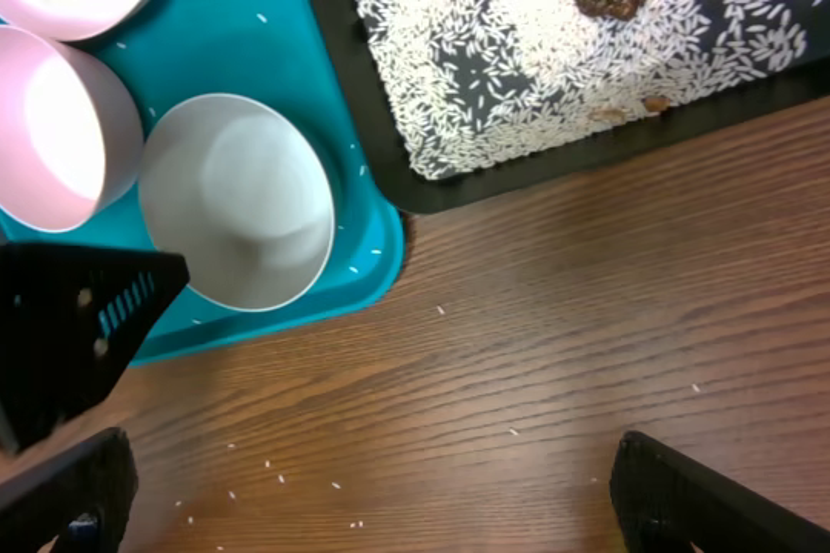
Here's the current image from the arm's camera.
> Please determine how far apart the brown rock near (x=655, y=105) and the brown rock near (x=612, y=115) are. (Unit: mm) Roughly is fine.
19 mm
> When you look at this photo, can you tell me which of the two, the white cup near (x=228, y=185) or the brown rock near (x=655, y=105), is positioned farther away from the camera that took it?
The white cup
